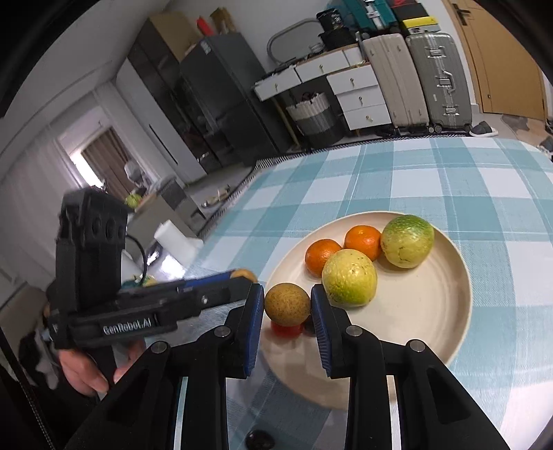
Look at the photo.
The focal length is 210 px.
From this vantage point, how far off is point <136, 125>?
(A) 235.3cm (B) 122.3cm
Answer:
A
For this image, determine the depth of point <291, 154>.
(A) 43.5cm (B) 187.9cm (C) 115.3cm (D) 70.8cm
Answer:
B
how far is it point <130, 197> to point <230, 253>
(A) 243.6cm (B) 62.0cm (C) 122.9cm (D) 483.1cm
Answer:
C
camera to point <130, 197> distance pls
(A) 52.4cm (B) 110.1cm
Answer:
B
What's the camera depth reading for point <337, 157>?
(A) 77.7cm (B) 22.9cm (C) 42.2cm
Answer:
C
